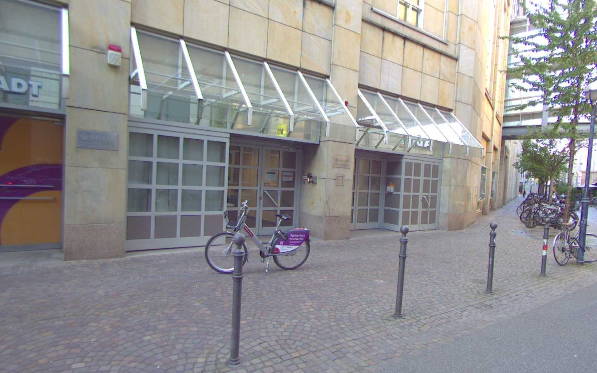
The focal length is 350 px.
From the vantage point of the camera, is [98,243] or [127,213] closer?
[98,243]

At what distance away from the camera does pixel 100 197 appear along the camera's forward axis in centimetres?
593

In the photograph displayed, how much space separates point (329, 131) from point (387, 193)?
3.61 m

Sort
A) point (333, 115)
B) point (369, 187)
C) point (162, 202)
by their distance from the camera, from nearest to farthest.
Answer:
1. point (162, 202)
2. point (333, 115)
3. point (369, 187)

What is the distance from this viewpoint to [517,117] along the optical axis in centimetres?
2316

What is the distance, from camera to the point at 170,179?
23.3 feet

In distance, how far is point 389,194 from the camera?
11062mm

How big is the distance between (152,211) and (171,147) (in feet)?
4.14

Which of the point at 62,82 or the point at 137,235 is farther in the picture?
the point at 137,235

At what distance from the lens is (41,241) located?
6.41 meters

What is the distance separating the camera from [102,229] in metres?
5.98

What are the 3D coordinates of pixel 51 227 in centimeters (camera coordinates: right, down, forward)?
(-444, 71, 649)

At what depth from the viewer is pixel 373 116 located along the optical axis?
845 centimetres

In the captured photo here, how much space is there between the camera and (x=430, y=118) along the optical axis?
1101cm

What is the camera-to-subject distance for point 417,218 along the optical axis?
1131cm

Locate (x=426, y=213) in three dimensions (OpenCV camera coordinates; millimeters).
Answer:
(4306, 858, 11629)

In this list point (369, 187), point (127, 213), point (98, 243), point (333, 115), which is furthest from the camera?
point (369, 187)

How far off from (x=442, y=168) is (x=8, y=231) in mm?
11334

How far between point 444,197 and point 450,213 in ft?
1.94

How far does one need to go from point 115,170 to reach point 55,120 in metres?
1.52

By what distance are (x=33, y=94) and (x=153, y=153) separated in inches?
76.3

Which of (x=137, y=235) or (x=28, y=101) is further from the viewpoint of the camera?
(x=137, y=235)

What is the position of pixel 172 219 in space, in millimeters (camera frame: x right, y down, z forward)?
(-2454, 614, 6955)
